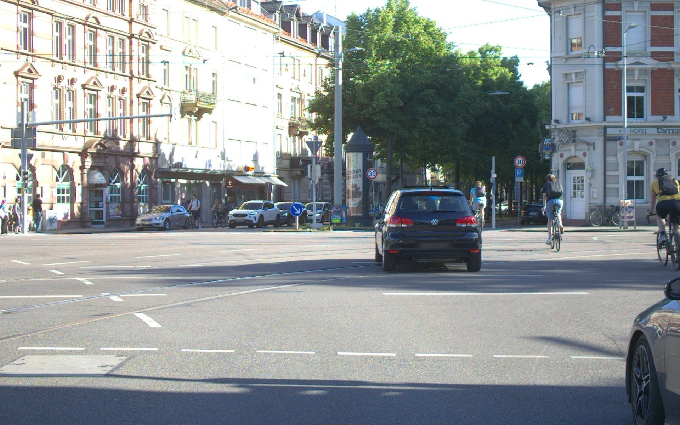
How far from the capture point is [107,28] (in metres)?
69.4

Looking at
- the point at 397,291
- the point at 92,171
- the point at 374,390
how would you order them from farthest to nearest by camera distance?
the point at 92,171
the point at 397,291
the point at 374,390

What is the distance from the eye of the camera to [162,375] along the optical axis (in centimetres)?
955

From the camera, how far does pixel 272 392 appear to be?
890 cm

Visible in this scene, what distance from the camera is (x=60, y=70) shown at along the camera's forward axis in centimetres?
6385

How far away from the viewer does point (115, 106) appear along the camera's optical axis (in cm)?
7028

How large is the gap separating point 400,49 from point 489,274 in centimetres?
4821

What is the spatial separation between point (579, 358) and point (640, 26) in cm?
4940

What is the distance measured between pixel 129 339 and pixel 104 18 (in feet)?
195

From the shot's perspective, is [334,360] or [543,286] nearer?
[334,360]

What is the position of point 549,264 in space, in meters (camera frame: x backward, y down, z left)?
(-23.44, 1.08, -4.09)

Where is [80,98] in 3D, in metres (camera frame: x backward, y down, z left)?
(-66.75, -6.01, 14.16)

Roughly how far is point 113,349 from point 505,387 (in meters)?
3.63

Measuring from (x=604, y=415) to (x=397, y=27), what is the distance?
2402 inches

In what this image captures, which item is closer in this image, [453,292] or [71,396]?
[71,396]

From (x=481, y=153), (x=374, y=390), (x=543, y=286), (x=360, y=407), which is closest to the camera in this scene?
(x=360, y=407)

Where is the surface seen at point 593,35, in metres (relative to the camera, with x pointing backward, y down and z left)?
(-58.40, -8.25, -12.29)

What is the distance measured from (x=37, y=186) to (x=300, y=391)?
5131 cm

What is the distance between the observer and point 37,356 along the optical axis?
10478 mm

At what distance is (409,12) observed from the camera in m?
70.0

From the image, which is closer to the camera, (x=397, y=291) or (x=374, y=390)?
(x=374, y=390)

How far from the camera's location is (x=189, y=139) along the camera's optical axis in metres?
79.8

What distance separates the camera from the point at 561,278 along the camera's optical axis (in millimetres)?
19970
